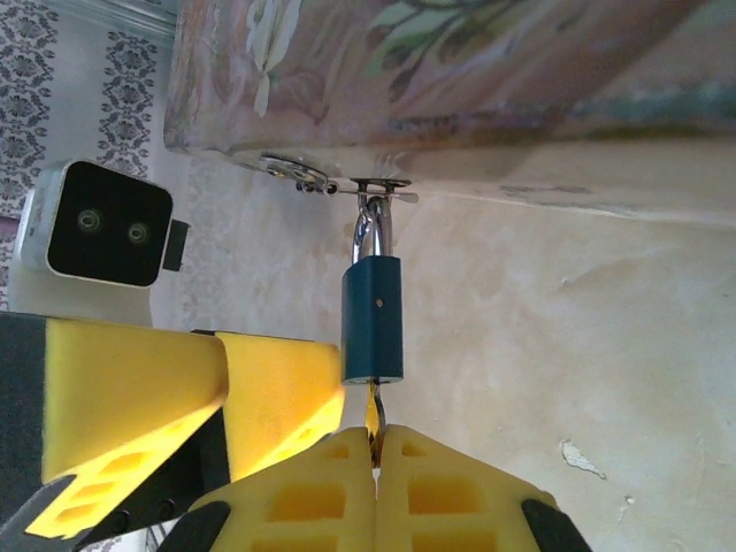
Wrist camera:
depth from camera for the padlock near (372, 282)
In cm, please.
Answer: 8.9 cm
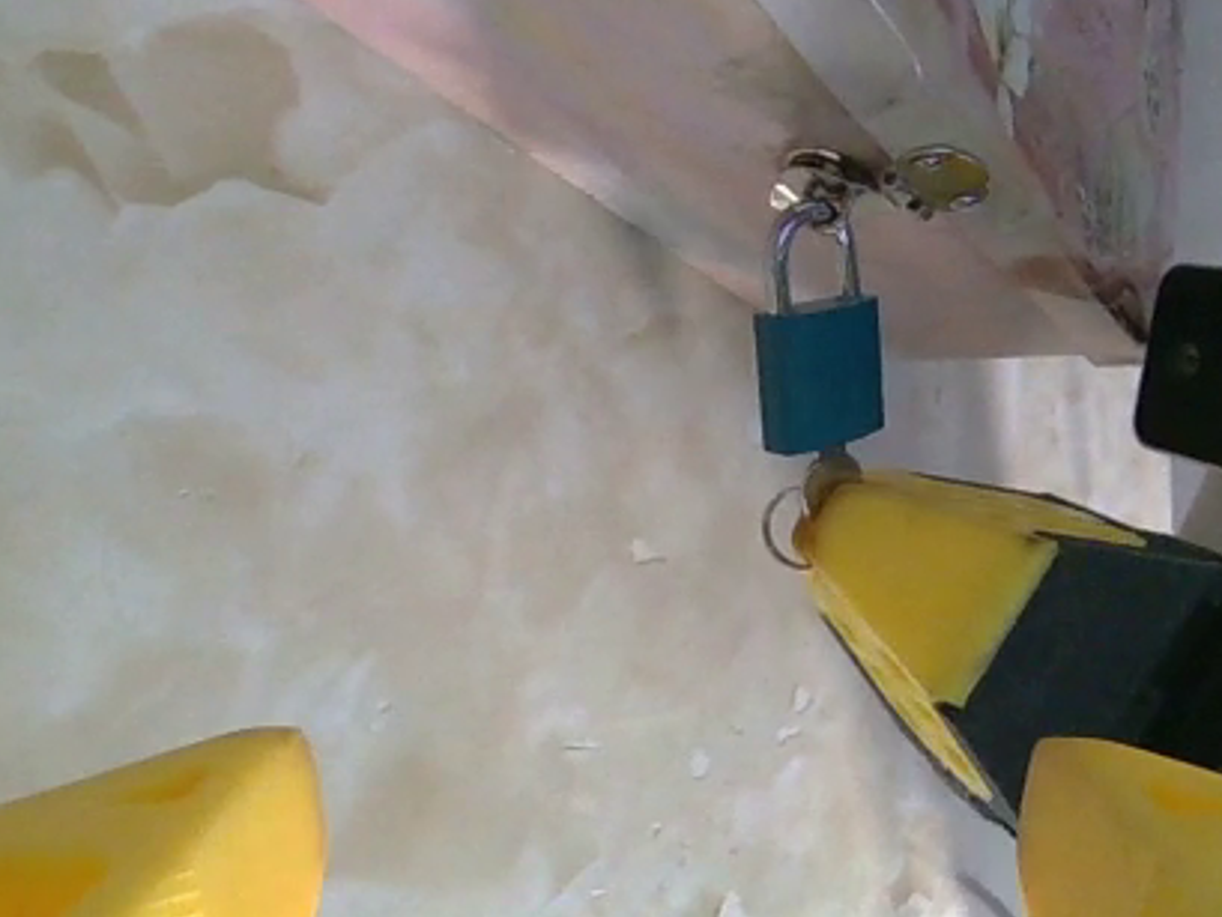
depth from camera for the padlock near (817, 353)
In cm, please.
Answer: 20.0 cm
